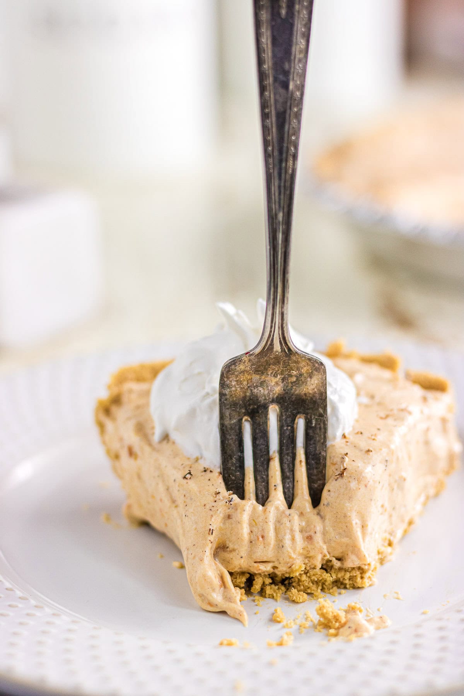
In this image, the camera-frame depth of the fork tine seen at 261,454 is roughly 31 cm.
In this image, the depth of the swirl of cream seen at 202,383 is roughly 33 cm.
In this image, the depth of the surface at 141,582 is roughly 32 cm.
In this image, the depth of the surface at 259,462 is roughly 31 cm.
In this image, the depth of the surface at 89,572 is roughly 33 cm.
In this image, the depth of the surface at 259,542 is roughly 31 cm.
